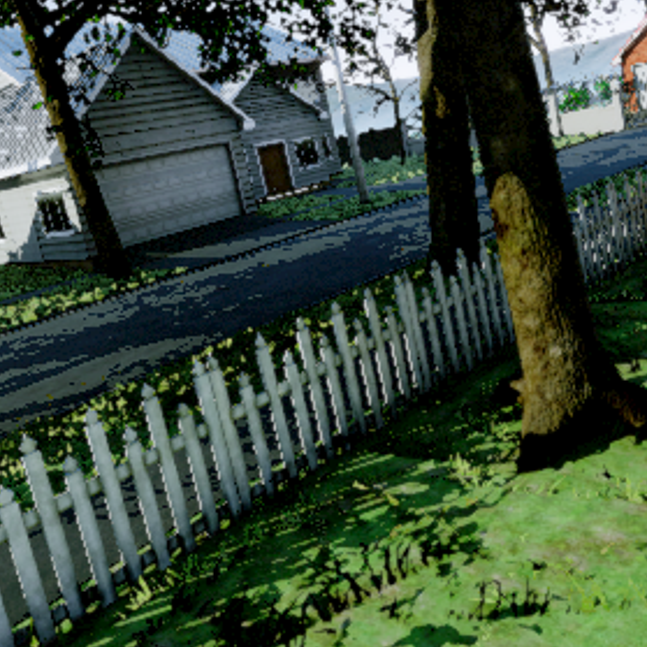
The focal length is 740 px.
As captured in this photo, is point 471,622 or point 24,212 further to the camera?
point 24,212

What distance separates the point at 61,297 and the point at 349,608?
15.2 m

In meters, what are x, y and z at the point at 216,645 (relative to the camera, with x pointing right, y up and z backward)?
(-0.50, -1.55, -3.93)

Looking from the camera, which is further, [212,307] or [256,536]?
[212,307]

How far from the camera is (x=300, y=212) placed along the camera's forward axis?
25.5 m

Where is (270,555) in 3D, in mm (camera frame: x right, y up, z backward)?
(-294, -1338, -4638)

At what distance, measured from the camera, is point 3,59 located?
28652 mm

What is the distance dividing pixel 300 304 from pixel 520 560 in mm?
8338

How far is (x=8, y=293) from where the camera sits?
65.0 ft

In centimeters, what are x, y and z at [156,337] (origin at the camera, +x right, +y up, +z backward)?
(-255, -13, -1192)

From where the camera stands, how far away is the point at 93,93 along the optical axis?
68.0ft

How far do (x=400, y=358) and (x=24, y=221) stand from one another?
66.8 feet

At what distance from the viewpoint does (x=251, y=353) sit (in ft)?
30.8

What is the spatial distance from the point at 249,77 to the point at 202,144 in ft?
26.9

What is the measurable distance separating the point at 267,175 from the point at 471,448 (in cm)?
2754

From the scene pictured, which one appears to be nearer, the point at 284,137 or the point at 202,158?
the point at 202,158

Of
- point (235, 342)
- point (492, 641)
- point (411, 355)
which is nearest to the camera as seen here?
point (492, 641)

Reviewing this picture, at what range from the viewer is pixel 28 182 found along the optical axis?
22591mm

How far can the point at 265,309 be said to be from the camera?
39.7ft

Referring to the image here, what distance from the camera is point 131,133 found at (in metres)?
21.9

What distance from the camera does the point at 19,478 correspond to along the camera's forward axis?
715 centimetres

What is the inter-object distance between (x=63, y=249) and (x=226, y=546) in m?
19.0

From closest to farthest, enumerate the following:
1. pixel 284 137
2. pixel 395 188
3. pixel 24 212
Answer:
pixel 24 212
pixel 395 188
pixel 284 137
